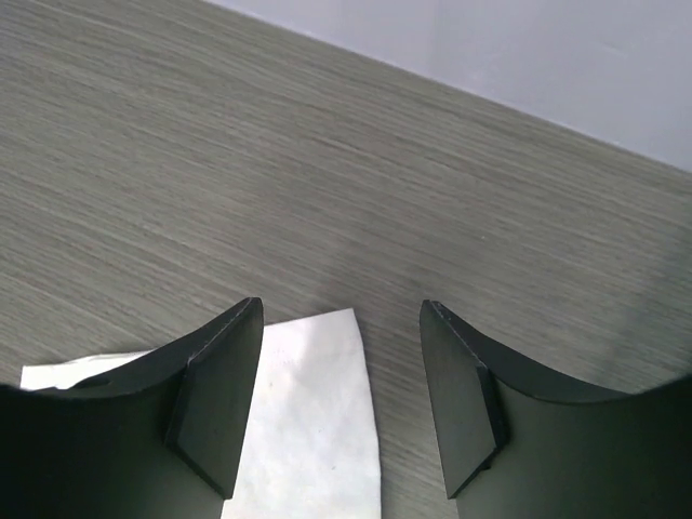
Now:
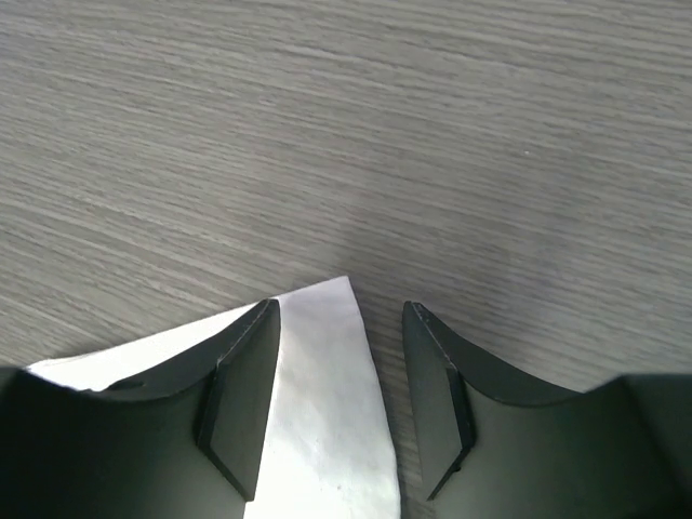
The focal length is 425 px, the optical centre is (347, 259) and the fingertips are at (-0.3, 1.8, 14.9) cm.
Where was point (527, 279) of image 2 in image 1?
[478, 323]
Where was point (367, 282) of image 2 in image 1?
[365, 315]
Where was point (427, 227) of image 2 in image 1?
[411, 280]
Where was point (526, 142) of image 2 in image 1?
[482, 230]
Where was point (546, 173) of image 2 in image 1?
[494, 253]
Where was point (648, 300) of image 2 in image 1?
[553, 344]
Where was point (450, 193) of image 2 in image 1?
[428, 257]
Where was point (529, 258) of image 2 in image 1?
[480, 309]
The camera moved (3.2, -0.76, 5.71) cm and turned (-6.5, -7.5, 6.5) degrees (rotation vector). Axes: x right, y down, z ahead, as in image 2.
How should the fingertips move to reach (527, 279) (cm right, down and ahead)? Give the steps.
Match in image 1: (478, 323)
Lens distortion: small
Corrected for the turn = (478, 323) rotated by (6.5, 7.5, -6.5) degrees = (544, 257)
Shift in y = 257 − 279 = -22 px
Pixels from centre = 257 − 259 = -2 px
Depth = (focal length × move down − pixels from centre × move ahead) ÷ shift = (425 × (-0.76) − (-2) × 5.71) ÷ (-22) = (-323 − (-11.42)) ÷ (-22) = -311.58 ÷ (-22) = 14.2 cm
Right of the camera = (x − centre x) × depth ÷ focal length = (527 − 347) × 14.2 ÷ 425 = 6.0 cm
Down from the camera = (y − centre y) × depth ÷ focal length = (279 − 259) × 14.2 ÷ 425 = 0.7 cm
From the fingertips = (right, down, depth) − fingertips = (6.0, 0.7, 14.2) − (-0.3, 1.8, 14.9) = (6.3, -1.1, -0.7) cm
If I closed now, would that point be between the fingertips? no
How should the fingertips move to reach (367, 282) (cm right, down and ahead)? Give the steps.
Match in image 1: (365, 315)
Lens distortion: small
Corrected for the turn = (365, 315) rotated by (6.5, 7.5, -6.5) degrees = (424, 261)
Shift in x = 424 − 367 = 57 px
Pixels from centre = 424 − 347 = 77 px
Depth = (focal length × move right − pixels from centre × move ahead) ÷ shift = (425 × 3.2 − 77 × 5.71) ÷ 57 = (1360 − 439.67) ÷ 57 = 920.33 ÷ 57 = 16.1 cm
Right of the camera = (x − centre x) × depth ÷ focal length = (367 − 347) × 16.1 ÷ 425 = 0.8 cm
Down from the camera = (y − centre y) × depth ÷ focal length = (282 − 259) × 16.1 ÷ 425 = 0.9 cm
From the fingertips = (right, down, depth) − fingertips = (0.8, 0.9, 16.1) − (-0.3, 1.8, 14.9) = (1.1, -0.9, 1.2) cm
If I closed now, would that point be between the fingertips? maybe
